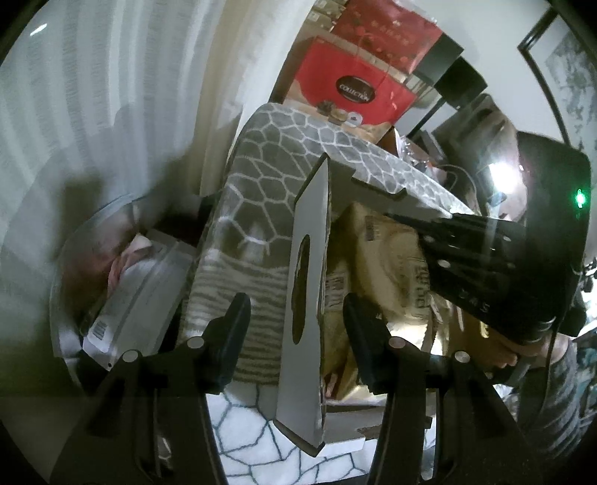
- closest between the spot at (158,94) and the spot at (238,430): the spot at (238,430)
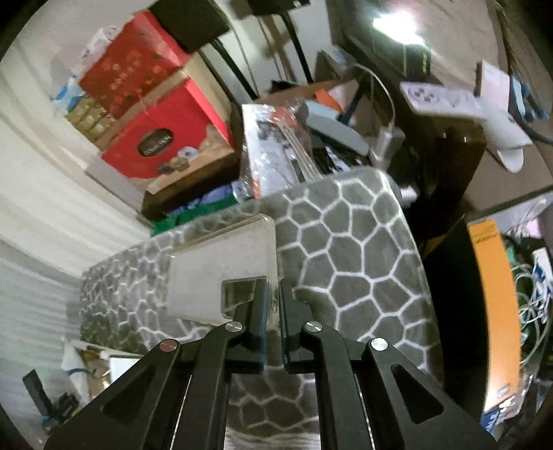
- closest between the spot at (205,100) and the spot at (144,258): the spot at (144,258)
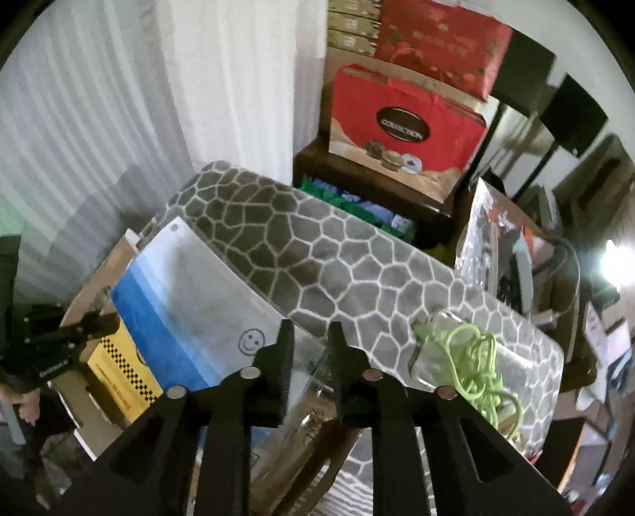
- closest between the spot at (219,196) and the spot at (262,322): the spot at (262,322)
